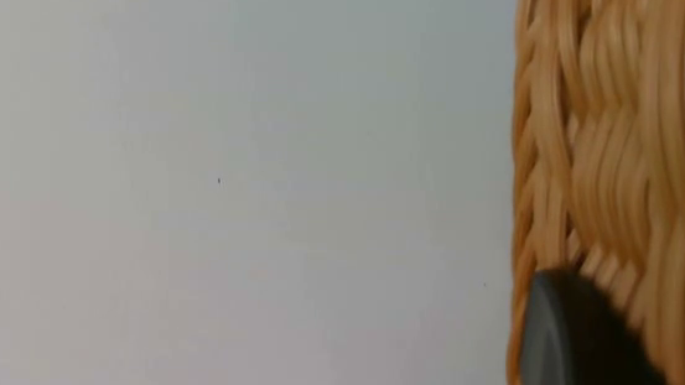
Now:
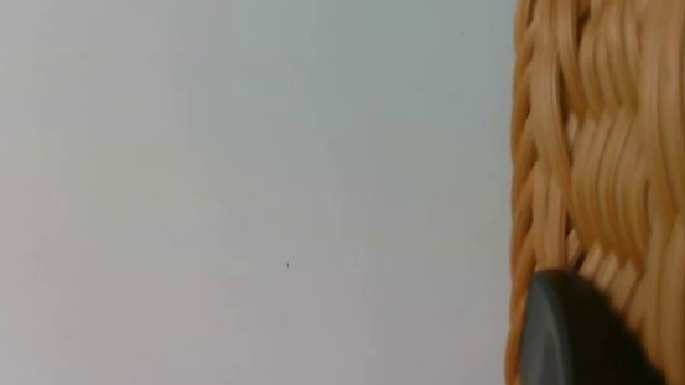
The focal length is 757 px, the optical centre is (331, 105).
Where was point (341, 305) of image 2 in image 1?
[285, 222]
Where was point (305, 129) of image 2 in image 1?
[243, 42]
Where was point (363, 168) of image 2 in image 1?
[306, 83]
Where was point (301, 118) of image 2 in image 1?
[239, 30]
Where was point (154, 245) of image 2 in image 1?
[82, 165]
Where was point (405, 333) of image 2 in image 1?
[352, 249]
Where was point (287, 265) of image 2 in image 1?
[228, 183]
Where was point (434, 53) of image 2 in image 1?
out of view
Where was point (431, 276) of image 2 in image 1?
[378, 191]
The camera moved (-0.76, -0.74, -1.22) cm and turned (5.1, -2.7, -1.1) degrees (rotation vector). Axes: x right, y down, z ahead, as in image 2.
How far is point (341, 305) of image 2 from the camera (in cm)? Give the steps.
Same point in image 1: (285, 222)
Lens distortion: small
With the camera's turn undone = (285, 222) rotated by (-5.1, 2.7, 1.1) degrees = (317, 291)
Disparity in x = 317 - 341 = -24 px
Pixels from centre = 317 - 331 = -14 px
Depth = (focal length * move right - pixels from centre * move ahead) / disparity = (757 * (-0.76) - (-14) * (-1.22)) / (-24) = (-575.32 - 17.08) / (-24) = -592.4 / (-24) = 24.7 cm
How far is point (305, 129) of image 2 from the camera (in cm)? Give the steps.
Same point in image 1: (243, 42)
Lens distortion: small
With the camera's turn undone = (243, 42) rotated by (-5.1, 2.7, 1.1) degrees = (280, 108)
Disparity in x = 280 - 305 = -25 px
Pixels from centre = 280 - 331 = -51 px
Depth = (focal length * move right - pixels from centre * move ahead) / disparity = (757 * (-0.76) - (-51) * (-1.22)) / (-25) = (-575.32 - 62.22) / (-25) = -637.54 / (-25) = 25.5 cm
